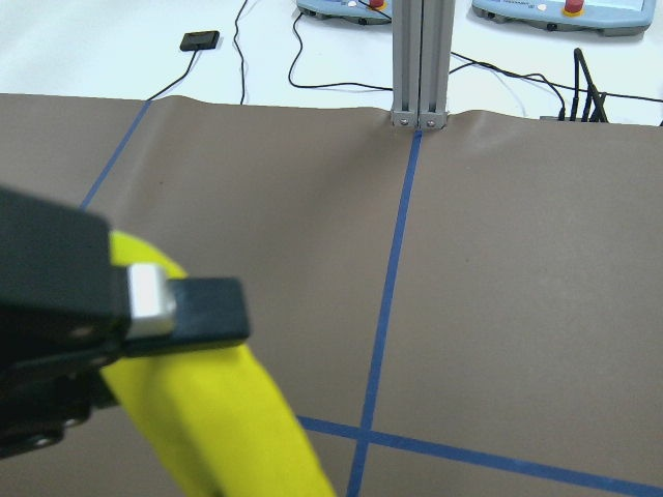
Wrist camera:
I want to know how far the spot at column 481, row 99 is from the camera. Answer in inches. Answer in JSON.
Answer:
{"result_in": 30.3}
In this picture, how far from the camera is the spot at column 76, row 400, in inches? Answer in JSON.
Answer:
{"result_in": 5.9}
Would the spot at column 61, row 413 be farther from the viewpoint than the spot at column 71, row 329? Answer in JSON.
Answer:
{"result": true}
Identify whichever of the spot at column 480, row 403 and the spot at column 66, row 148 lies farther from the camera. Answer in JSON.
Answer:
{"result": "spot at column 66, row 148"}
